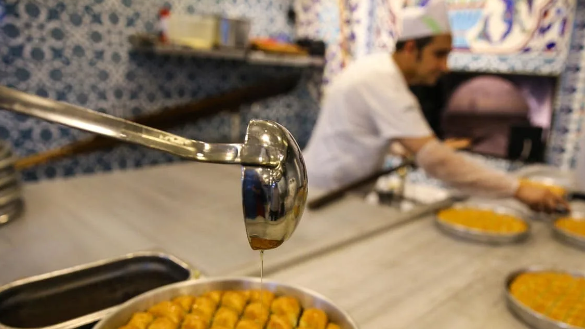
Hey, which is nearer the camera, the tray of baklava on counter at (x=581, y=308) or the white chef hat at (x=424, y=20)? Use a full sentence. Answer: Between the tray of baklava on counter at (x=581, y=308) and the white chef hat at (x=424, y=20), the one closer to the camera is the tray of baklava on counter.
